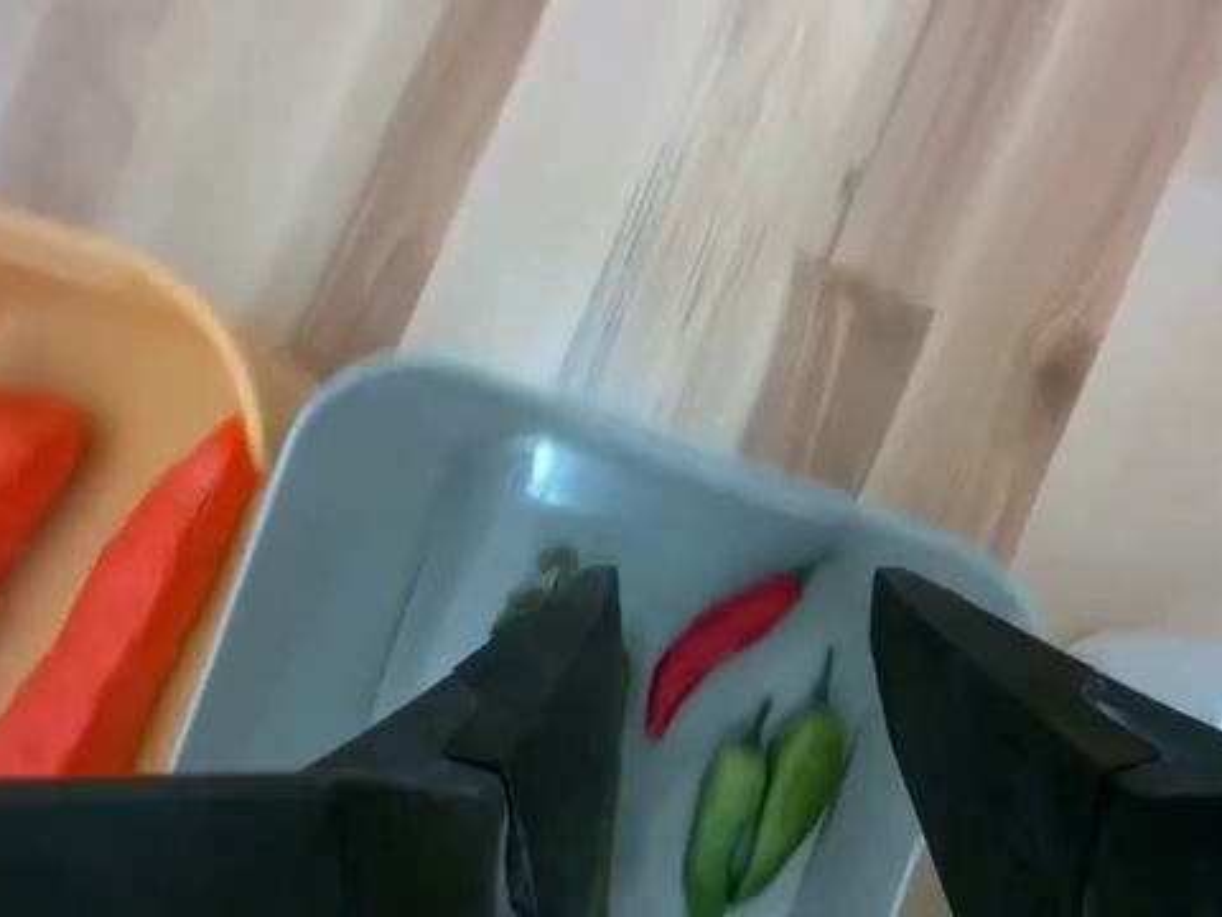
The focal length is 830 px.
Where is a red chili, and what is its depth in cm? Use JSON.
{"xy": [744, 615], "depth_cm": 21.5}
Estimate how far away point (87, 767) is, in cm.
20.2
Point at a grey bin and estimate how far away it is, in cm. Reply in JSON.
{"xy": [449, 472], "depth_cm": 21.9}
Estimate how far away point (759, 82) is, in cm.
22.5
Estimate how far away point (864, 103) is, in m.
0.224
